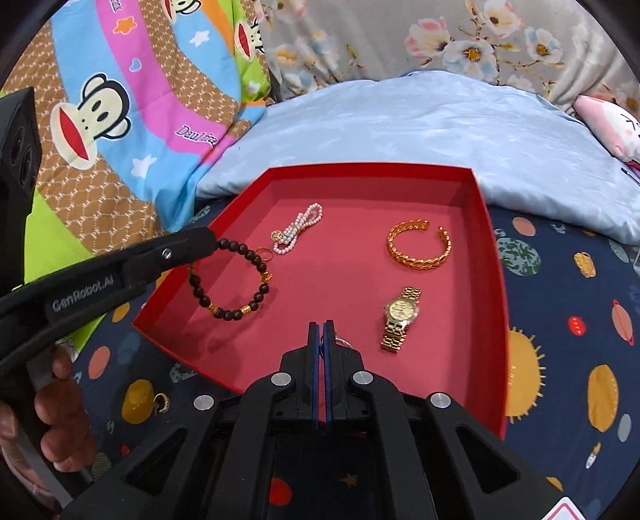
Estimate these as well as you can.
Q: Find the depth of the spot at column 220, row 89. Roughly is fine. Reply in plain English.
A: In this image, the depth of the spot at column 220, row 89 is roughly 19 inches.
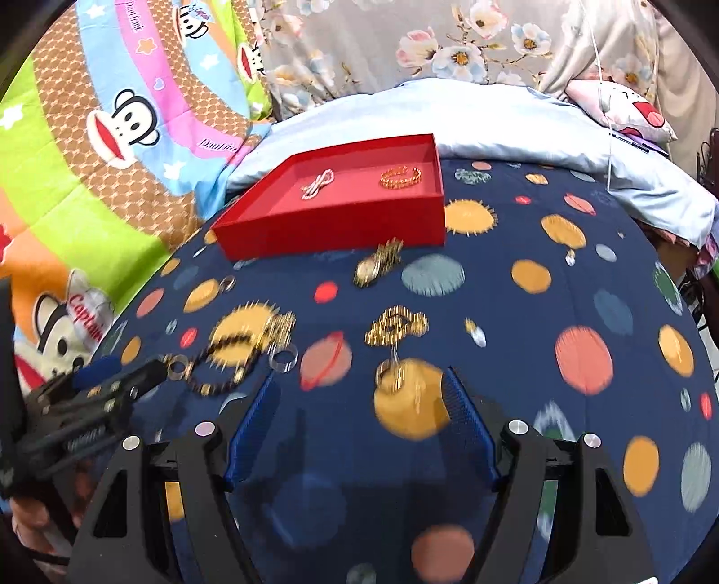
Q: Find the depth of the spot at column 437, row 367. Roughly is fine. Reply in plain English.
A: In this image, the depth of the spot at column 437, row 367 is roughly 6 inches.
